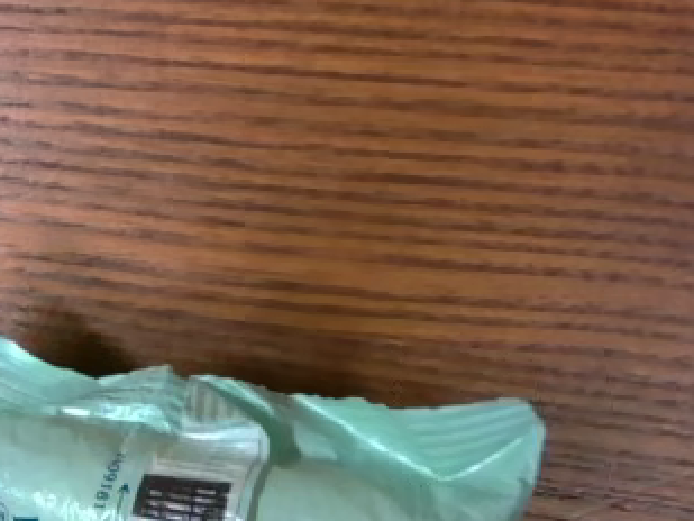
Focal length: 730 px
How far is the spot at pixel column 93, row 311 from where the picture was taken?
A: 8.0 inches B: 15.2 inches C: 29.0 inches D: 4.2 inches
D: 4.2 inches
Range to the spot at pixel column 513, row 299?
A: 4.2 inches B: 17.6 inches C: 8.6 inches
A: 4.2 inches
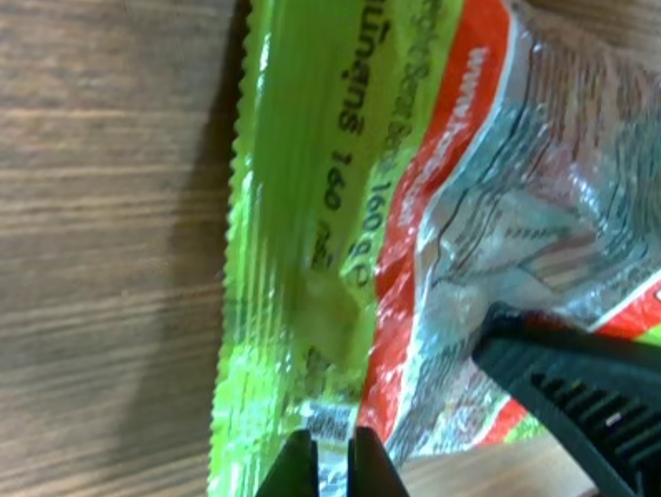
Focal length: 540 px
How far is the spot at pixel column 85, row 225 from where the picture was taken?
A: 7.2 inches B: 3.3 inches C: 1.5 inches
B: 3.3 inches
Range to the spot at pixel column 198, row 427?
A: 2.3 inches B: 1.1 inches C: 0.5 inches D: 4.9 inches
D: 4.9 inches
